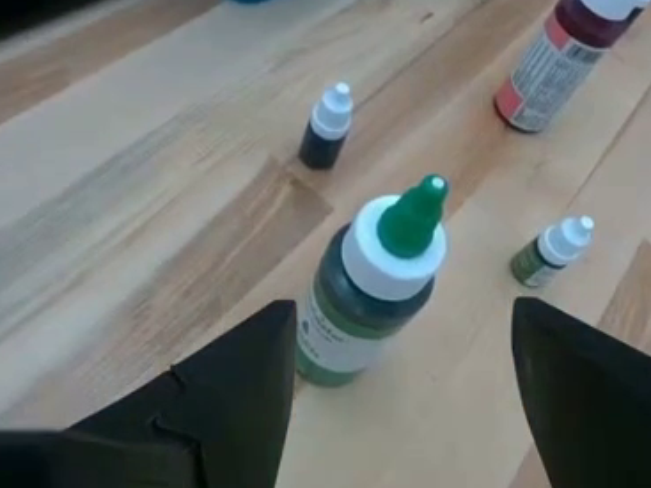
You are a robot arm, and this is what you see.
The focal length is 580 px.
Q1. what depth is the point at (524, 336) at
Use cm. Return JSON.
A1. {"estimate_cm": 9.6}

Q2. Range to the point at (533, 323), in cm? Return JSON.
A2. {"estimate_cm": 9.2}

Q3. For the point at (192, 22) and the point at (364, 263), whose distance to the camera is larger? Return JSON.
A3. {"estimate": "point at (192, 22)"}

